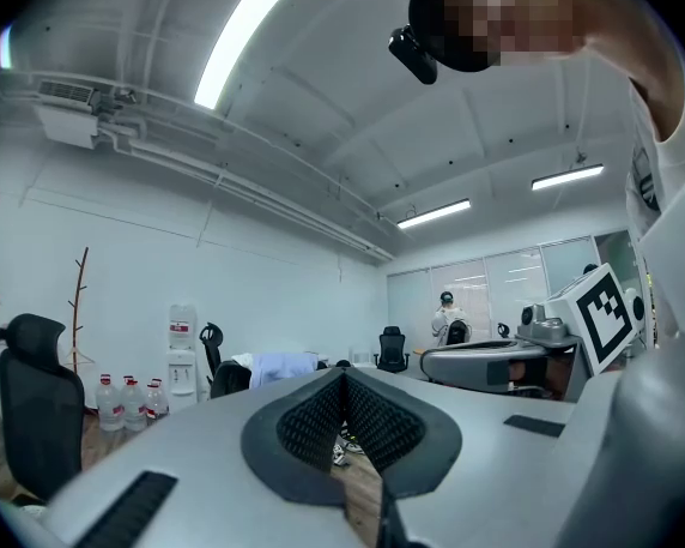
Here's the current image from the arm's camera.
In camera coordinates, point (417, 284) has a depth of 3.7 metres.
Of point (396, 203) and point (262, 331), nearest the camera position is point (262, 331).
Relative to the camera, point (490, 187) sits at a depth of 2.6 metres.
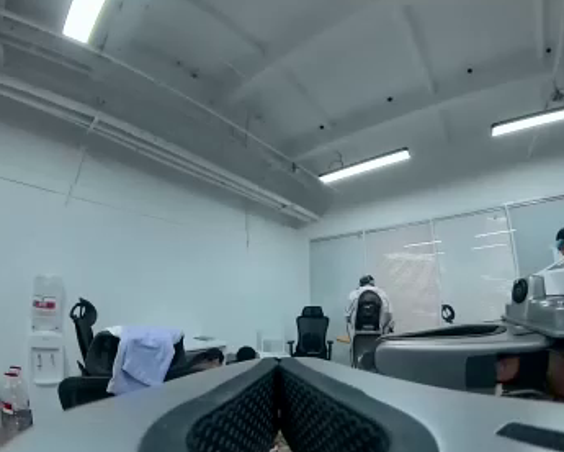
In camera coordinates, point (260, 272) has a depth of 3.8 metres.
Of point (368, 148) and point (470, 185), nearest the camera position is point (470, 185).
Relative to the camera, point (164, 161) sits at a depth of 2.5 metres.
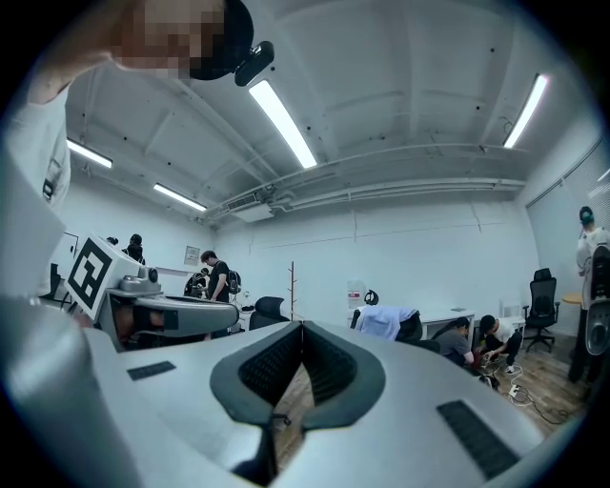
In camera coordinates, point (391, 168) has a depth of 2.4 metres.
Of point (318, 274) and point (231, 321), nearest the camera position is point (231, 321).
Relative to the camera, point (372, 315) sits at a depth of 0.5 metres.
